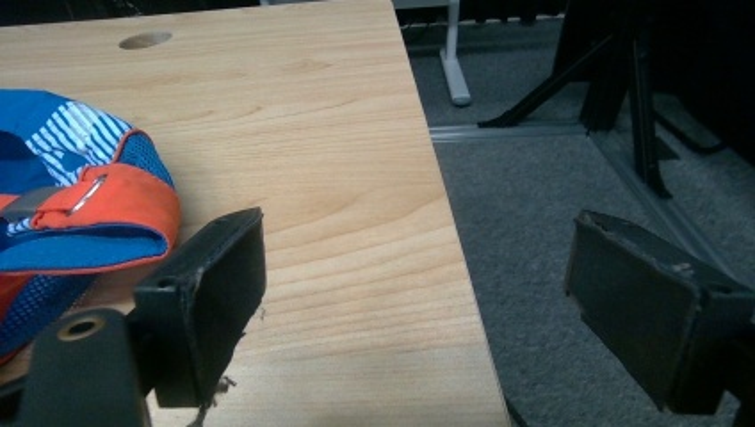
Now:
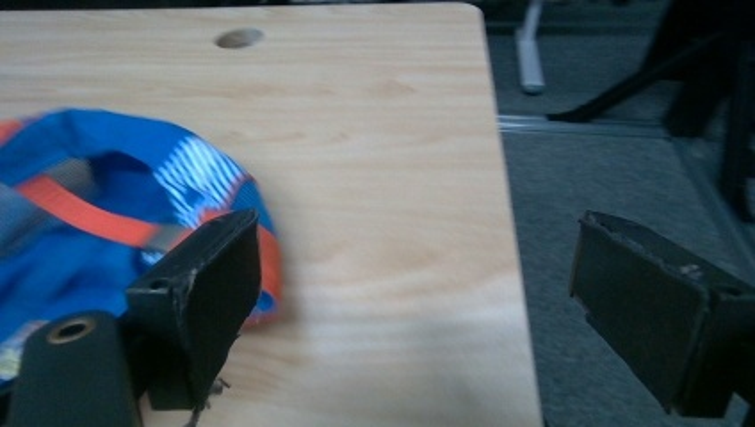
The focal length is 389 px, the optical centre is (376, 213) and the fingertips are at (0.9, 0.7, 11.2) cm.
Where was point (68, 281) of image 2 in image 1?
out of view
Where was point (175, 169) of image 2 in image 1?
[51, 135]
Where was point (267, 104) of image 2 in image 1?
[175, 90]
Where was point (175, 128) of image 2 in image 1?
[52, 97]
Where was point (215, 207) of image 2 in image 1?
[98, 165]
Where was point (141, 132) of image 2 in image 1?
[11, 104]
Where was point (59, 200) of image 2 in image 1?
out of view
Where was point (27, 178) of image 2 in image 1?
out of view
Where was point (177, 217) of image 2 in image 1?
[51, 184]
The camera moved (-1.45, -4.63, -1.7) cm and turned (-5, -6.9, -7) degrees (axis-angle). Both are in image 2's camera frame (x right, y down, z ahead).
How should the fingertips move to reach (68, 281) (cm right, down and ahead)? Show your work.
In image 1: out of view, so can't triangulate
Depth by eye ~ 19.8 cm
Right of the camera ~ -15.9 cm
Down from the camera ~ 3.6 cm
From the fingertips = (right, down, depth) - fingertips = (-15.9, 3.6, 19.8) - (0.9, 0.7, 11.2) = (-16.8, 2.9, 8.6) cm
Would the fingertips close on that exact spot? no
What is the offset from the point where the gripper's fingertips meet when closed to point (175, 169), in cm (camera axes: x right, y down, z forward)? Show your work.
In image 1: (51, 135)
Lens distortion: small
Corrected for the turn = (51, 135) rotated by (5, 6.9, 7) degrees = (130, 73)
Parallax in y = 73 - 169 = -96 px
Pixels from centre = 73 - 213 = -140 px
Depth = (focal length * move down - pixels from centre * move ahead) / parallax = (389 * (-4.63) - (-140) * (-1.7)) / (-96) = (-1801.07 - 238) / (-96) = -2039.07 / (-96) = 21.2 cm
Right of the camera = (x - centre x) * depth / focal length = (175 - 376) * 21.2 / 389 = -11.0 cm
Down from the camera = (y - centre y) * depth / focal length = (169 - 213) * 21.2 / 389 = -2.4 cm
From the fingertips = (right, down, depth) - fingertips = (-11.0, -2.4, 21.2) - (0.9, 0.7, 11.2) = (-11.9, -3.1, 10.0) cm
Would the fingertips close on that exact spot? no
